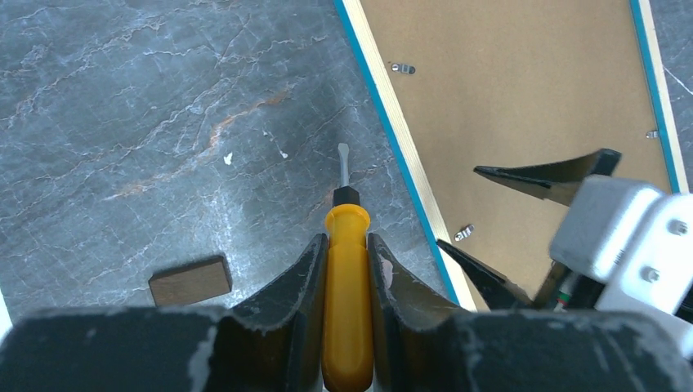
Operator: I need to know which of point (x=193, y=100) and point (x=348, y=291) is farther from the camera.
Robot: Point (x=193, y=100).
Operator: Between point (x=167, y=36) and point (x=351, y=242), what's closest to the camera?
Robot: Point (x=351, y=242).
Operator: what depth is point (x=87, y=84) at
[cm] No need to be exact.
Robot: 27 centimetres.
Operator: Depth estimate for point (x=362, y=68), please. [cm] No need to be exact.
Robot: 32 centimetres.
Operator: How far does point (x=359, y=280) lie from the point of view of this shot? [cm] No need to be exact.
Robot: 12 centimetres.
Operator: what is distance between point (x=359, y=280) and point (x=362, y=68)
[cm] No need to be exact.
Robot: 25 centimetres.
